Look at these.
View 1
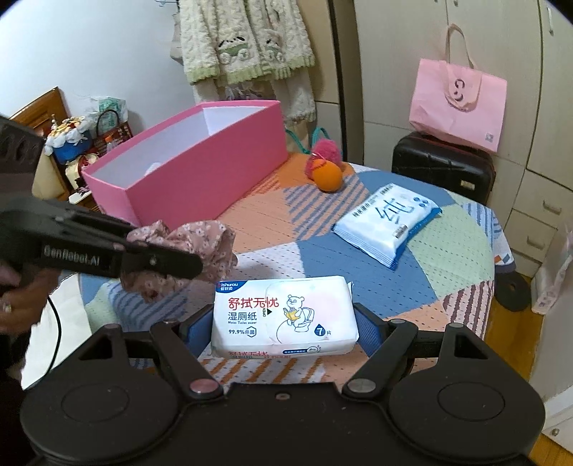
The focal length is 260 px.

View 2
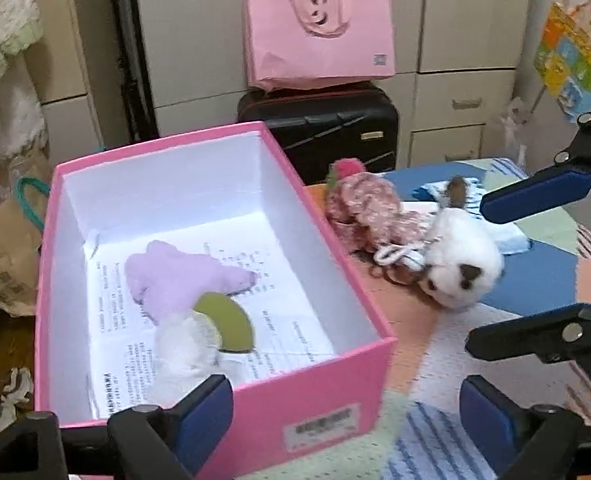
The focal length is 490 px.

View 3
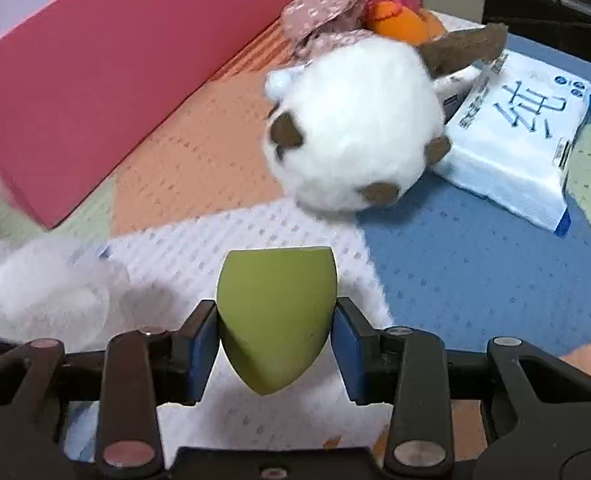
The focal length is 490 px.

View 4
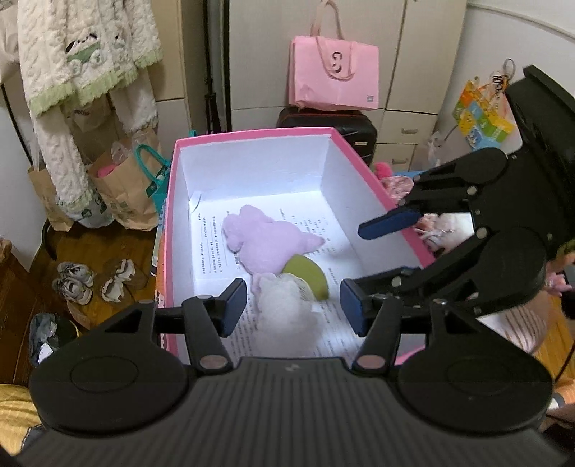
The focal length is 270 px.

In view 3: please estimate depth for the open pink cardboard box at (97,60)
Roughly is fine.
23 cm
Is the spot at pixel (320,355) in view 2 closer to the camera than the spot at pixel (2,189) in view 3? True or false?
false
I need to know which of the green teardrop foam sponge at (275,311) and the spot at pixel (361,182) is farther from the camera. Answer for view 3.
the spot at pixel (361,182)
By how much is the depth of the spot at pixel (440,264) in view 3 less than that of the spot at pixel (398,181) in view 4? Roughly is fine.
12 cm
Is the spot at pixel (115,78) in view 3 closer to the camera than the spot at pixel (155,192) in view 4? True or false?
true
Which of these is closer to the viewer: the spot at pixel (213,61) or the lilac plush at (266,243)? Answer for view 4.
the lilac plush at (266,243)
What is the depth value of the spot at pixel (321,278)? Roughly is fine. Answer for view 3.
13 cm
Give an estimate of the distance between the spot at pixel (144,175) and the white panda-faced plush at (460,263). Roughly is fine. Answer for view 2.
30 cm
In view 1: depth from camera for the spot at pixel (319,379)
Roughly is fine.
18 cm
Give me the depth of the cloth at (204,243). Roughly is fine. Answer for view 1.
19 cm
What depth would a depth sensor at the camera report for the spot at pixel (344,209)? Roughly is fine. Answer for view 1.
33 cm
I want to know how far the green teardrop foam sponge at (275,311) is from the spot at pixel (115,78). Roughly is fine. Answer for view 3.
18 cm
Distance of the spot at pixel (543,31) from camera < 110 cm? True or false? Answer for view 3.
true
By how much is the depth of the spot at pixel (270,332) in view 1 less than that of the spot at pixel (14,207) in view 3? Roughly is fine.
13 cm
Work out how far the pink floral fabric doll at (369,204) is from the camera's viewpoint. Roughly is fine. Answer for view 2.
43 cm
